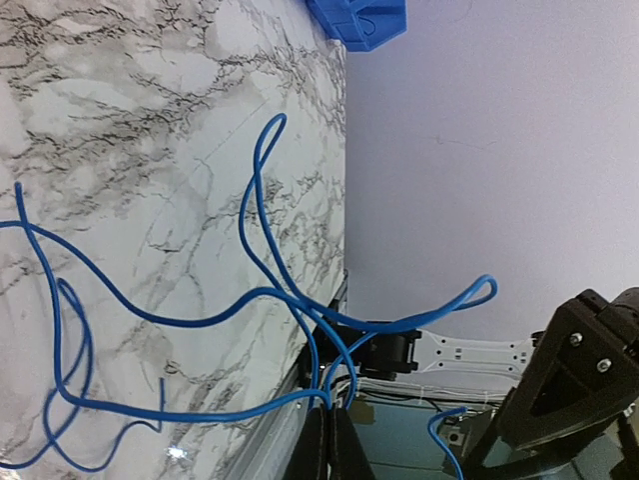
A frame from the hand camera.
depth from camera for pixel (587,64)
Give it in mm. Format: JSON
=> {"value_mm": 469}
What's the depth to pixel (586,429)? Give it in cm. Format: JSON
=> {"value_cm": 13.2}
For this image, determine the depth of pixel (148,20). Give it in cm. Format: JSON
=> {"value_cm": 12.5}
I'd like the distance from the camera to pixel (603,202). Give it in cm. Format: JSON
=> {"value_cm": 53.4}
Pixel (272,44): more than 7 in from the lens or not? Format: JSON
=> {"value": true}
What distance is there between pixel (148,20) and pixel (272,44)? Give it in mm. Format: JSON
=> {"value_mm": 156}
